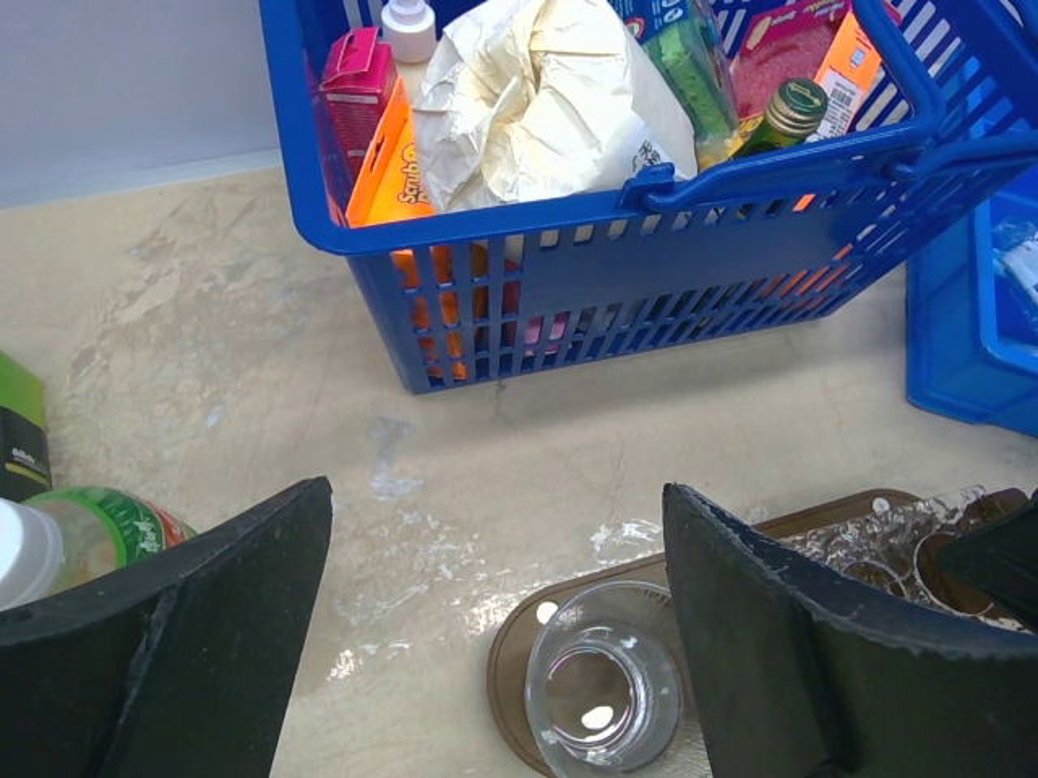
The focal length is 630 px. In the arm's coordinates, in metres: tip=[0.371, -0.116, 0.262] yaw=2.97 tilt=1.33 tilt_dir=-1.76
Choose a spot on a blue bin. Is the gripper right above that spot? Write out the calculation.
Blue bin: pixel (660, 263)
Where the gripper would land: (480, 634)
Offset right in the picture ~ 0.086 m
Offset up in the picture ~ 0.164 m
Picture right, in the arm's axes = (cos(yaw), sin(yaw)) = (cos(2.97), sin(2.97)) = (-0.985, 0.171)
Picture up, in the arm's axes = (-sin(yaw), cos(yaw)) = (-0.171, -0.985)
Move = offset right * picture right + offset up * picture up = 0.086 * (-0.985, 0.171) + 0.164 * (-0.171, -0.985) = (-0.113, -0.147) m
Target = tip + move = (0.371, -0.116) + (-0.113, -0.147) = (0.258, -0.263) m
Length of the move = sqrt((-0.113)**2 + (-0.147)**2) = 0.185 m
Lined up (within 0.02 m)? 0.185 >= 0.02, so no
